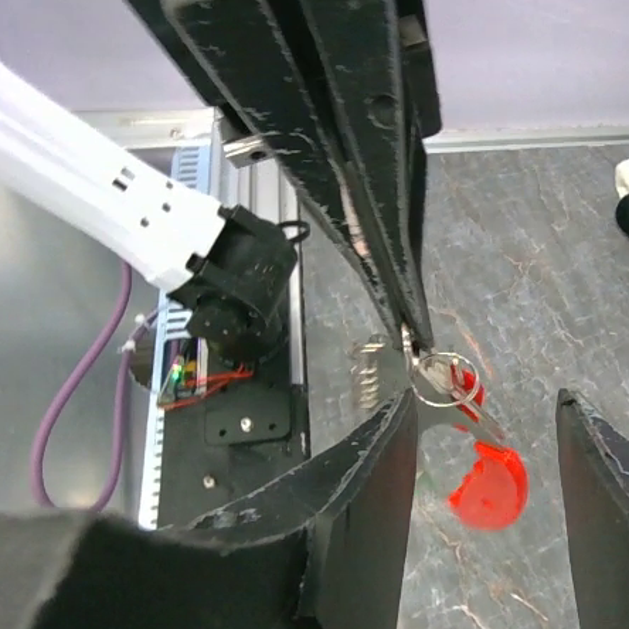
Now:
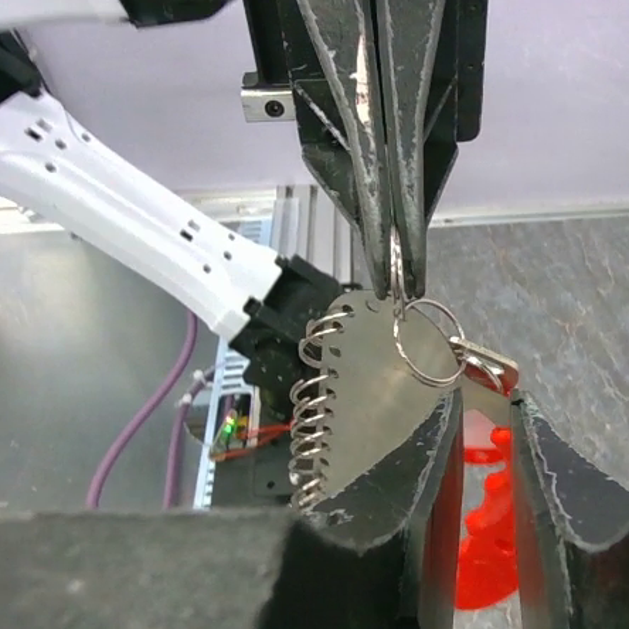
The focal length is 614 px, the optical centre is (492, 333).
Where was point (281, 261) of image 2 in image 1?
[224, 211]
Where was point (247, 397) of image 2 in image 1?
[194, 342]
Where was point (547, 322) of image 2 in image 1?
[500, 260]
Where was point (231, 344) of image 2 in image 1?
[172, 296]
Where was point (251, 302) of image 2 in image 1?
[193, 259]
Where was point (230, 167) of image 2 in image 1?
[159, 85]
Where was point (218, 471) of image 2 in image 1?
[168, 419]
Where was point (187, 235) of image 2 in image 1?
[121, 185]
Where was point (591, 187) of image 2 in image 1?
[549, 111]
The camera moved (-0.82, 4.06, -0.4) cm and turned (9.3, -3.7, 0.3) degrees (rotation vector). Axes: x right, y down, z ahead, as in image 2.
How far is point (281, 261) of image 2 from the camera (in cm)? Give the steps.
Same point in image 1: (224, 211)
Lens distortion: small
With the camera's turn undone = (224, 211) rotated by (-9.3, 3.7, -0.3) degrees = (274, 315)
Parallax in y = 315 - 261 = 54 px
Pixels from centre = 315 - 333 = -18 px
Depth = (focal length * move down - pixels from centre * move ahead) / parallax = (614 * 4.06 - (-18) * (-0.4)) / 54 = (2492.84 - 7.2) / 54 = 2485.64 / 54 = 46.0 cm
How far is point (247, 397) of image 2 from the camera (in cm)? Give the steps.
Same point in image 1: (194, 342)
Lens distortion: small
With the camera's turn undone = (194, 342) rotated by (-9.3, 3.7, -0.3) degrees = (238, 443)
Parallax in y = 443 - 397 = 46 px
Pixels from centre = 443 - 333 = 110 px
Depth = (focal length * move down - pixels from centre * move ahead) / parallax = (614 * 4.06 - 110 * (-0.4)) / 46 = (2492.84 - (-44)) / 46 = 2536.84 / 46 = 55.1 cm
